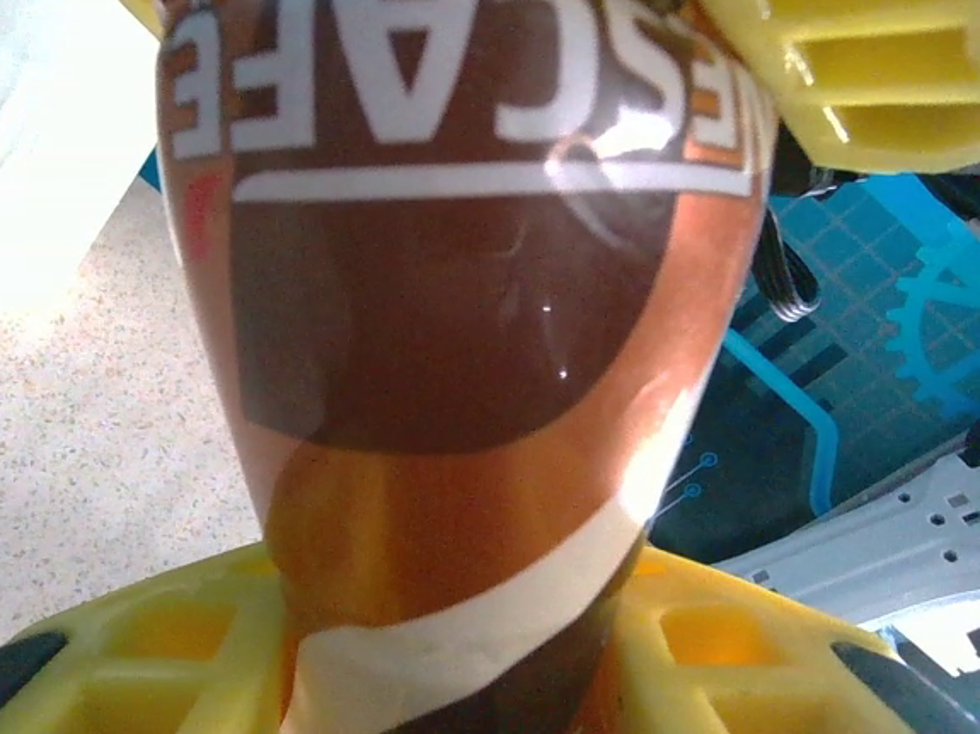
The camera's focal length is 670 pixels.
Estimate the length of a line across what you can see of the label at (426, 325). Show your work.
Physical size ≈ 4.7 cm
Edges: (200, 325), (728, 325)
Apparent size = 728 - 200 = 528 px
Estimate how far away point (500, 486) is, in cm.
5.2
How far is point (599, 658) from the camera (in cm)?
6.3
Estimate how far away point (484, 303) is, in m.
0.05
